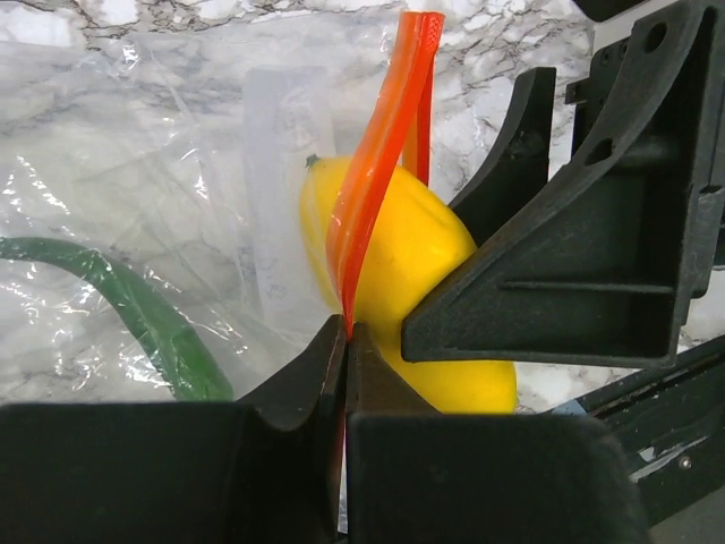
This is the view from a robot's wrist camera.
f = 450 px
measured depth of the pepper at column 408, row 272:
138mm
distance from camera to the zipper at column 380, row 147:
130mm
the zip-top bag at column 136, row 170 camera distance:
275mm
the spot at pixel column 657, row 341 depth value:
131mm
estimated depth of the spot at pixel column 670, row 68:
111mm
depth of the spot at pixel column 407, row 105:
130mm
Euclidean distance the zip-top bag at column 136, row 170 to the spot at pixel column 670, row 68:
275mm
real distance the spot at pixel column 657, row 341 to the spot at pixel column 188, row 348:
231mm
